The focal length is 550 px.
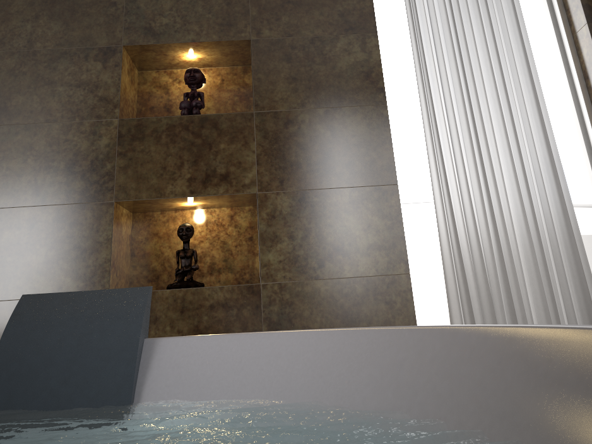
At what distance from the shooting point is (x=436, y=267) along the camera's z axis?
15.6 feet

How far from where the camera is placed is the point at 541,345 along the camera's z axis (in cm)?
76

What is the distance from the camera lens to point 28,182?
227 cm

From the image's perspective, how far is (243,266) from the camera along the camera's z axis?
2529 mm

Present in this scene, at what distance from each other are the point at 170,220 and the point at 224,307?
21.7 inches

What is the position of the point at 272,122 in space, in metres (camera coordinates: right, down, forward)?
(-0.10, -0.43, 2.33)

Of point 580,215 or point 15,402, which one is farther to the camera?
point 580,215

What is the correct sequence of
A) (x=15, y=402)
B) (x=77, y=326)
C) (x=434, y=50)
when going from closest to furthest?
(x=15, y=402) → (x=77, y=326) → (x=434, y=50)

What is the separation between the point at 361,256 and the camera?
2258mm

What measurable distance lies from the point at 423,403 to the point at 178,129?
170 centimetres

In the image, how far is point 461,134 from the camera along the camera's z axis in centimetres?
232

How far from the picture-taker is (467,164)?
2278 millimetres

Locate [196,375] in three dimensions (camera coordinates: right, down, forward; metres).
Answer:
(-0.22, 0.32, 1.29)

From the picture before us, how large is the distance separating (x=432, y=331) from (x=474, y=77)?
1.71 m

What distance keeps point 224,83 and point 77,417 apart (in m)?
1.85

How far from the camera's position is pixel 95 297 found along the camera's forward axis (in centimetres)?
145

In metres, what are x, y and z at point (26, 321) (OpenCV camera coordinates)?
(-0.64, 0.23, 1.38)

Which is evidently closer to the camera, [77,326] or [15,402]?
[15,402]

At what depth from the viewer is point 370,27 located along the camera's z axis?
242 cm

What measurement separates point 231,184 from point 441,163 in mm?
872

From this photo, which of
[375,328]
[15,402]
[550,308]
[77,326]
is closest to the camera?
[375,328]

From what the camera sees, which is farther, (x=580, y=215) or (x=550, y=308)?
(x=580, y=215)

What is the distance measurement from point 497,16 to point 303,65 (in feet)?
3.12
